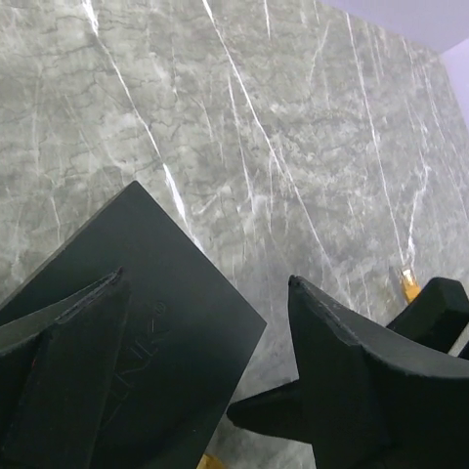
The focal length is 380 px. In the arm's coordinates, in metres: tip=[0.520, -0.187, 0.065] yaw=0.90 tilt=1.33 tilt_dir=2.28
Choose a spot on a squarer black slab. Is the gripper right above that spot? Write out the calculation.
Squarer black slab: at (192, 334)
Where the gripper would land: (171, 293)
Gap right in the picture ~ 0.012 m
Gap up in the picture ~ -0.017 m
Picture right, in the arm's axes = (cos(yaw), sin(yaw)) = (cos(0.90), sin(0.90)) = (0.622, 0.783)
Picture up, in the arm's axes = (-sin(yaw), cos(yaw)) = (-0.783, 0.622)
Move = gap right * picture right + gap up * picture up = 0.012 * (0.622, 0.783) + (-0.017) * (-0.783, 0.622) = (0.021, -0.001) m
Goal = tip + move = (0.520, -0.187) + (0.021, -0.001) = (0.541, -0.188) m
Length of the move = sqrt(0.021**2 + (-0.001)**2) = 0.021 m
Lined up (within 0.02 m)? 0.021 >= 0.02, so no
